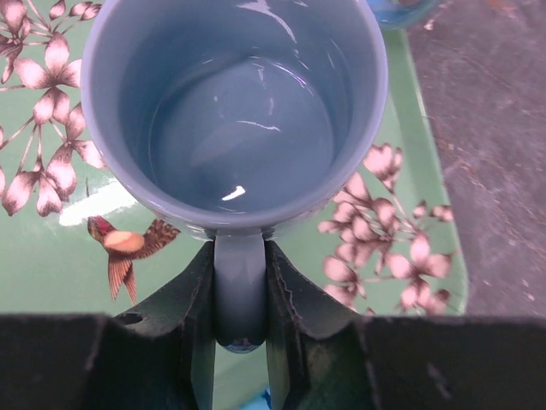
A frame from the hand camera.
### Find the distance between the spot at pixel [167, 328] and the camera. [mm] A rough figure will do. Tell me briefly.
About 64 millimeters.

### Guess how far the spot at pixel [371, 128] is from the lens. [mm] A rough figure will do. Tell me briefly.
I'd say 110 millimeters.

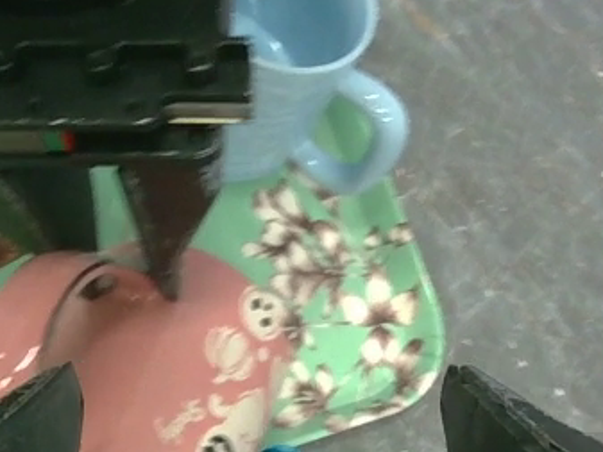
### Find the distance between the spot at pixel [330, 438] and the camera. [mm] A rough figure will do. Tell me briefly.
About 342 millimeters.

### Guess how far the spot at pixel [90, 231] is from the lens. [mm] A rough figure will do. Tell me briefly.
I'd say 222 millimeters.

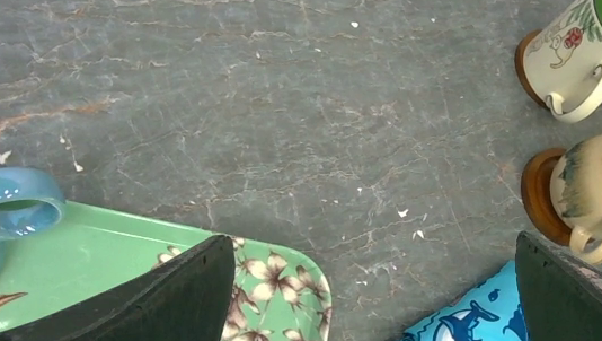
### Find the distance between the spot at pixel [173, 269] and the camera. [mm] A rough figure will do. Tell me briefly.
About 115 millimeters.

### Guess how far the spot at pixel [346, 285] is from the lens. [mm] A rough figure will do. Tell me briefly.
I'd say 408 millimeters.

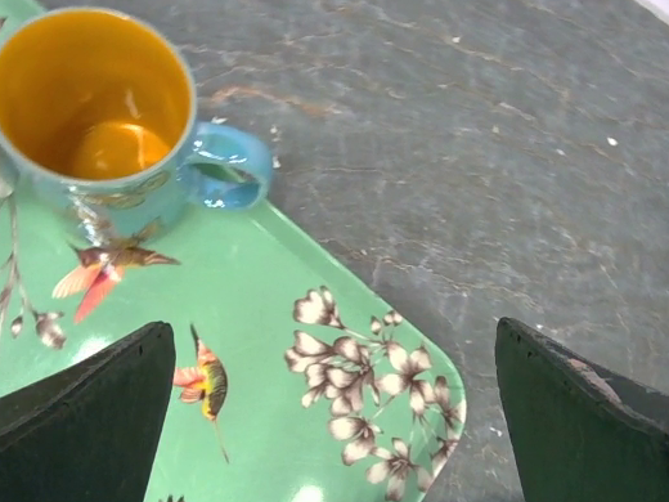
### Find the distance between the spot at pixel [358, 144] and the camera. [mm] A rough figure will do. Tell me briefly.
About 401 millimeters.

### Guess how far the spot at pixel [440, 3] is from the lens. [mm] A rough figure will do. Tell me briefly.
I'd say 449 millimeters.

